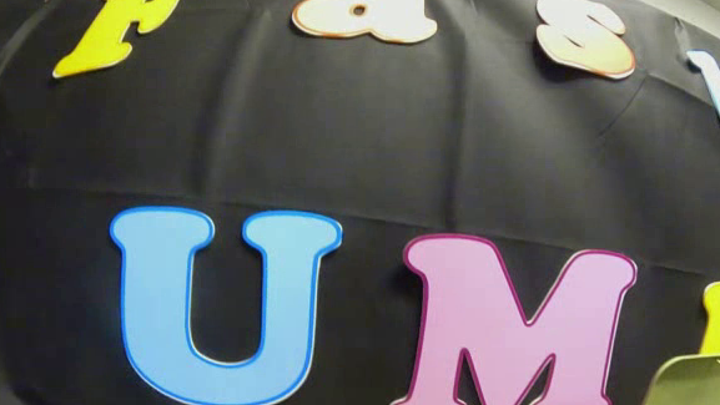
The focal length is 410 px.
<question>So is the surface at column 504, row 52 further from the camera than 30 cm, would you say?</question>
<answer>Yes.</answer>
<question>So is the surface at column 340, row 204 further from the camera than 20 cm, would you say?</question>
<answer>Yes.</answer>
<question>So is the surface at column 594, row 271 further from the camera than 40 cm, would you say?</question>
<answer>Yes.</answer>
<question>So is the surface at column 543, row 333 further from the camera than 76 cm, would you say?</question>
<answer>No.</answer>
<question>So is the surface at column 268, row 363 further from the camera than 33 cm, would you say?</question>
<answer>Yes.</answer>
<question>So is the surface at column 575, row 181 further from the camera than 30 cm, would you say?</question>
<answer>Yes.</answer>
